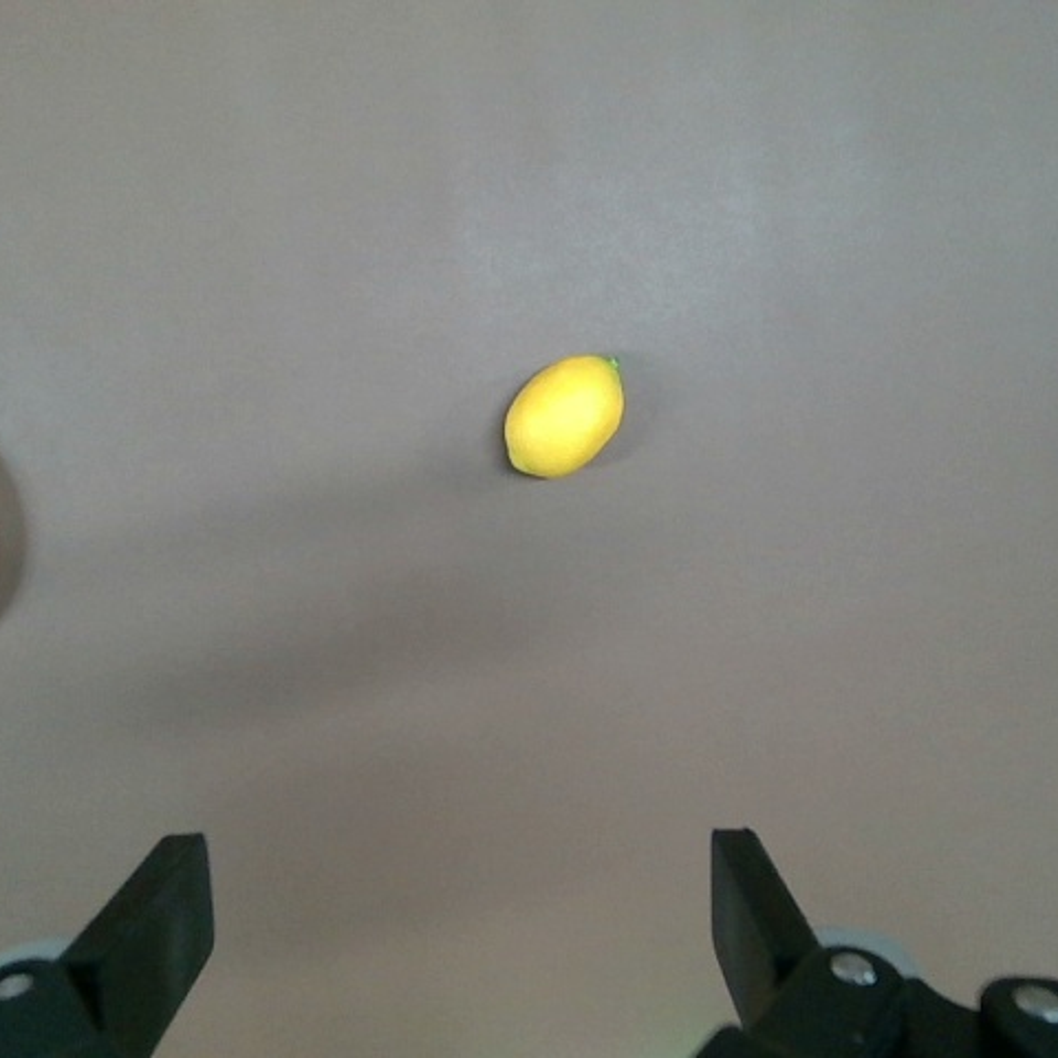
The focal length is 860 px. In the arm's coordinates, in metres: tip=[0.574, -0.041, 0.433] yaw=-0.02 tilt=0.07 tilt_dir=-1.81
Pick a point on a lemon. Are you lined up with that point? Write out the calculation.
Lemon: pixel (565, 413)
Going straight down, the gripper lands at: (506, 503)
Offset right in the image ≈ 0.038 m
Offset up in the image ≈ 0.064 m
Image right, in the arm's axes = (cos(yaw), sin(yaw)) = (cos(-0.02), sin(-0.02)) = (1.000, -0.020)
Image up, in the arm's axes = (-sin(yaw), cos(yaw)) = (0.020, 1.000)
Move = offset right × image right + offset up × image up = 0.038 × (1.000, -0.020) + 0.064 × (0.020, 1.000) = (0.039, 0.063) m
Target = tip + move = (0.574, -0.041) + (0.039, 0.063) = (0.613, 0.022) m
Length of the move = √(0.039² + 0.063²) = 0.074 m
Lined up (within 0.02 m)? 0.074 ≥ 0.02, so no
